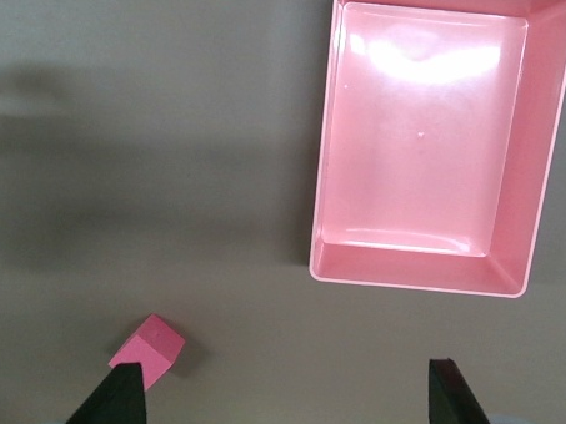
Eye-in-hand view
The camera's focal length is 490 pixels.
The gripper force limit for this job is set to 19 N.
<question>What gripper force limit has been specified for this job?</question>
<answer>19 N.</answer>
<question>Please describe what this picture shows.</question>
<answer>The picture shows an empty pink tray and a small pink block on a plain grey surface, with two dark gripper fingers visible at the bottom edge.</answer>
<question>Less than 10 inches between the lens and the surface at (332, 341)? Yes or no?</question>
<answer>no</answer>
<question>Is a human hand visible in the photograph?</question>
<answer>No, there is no human hand visible in the photograph.</answer>
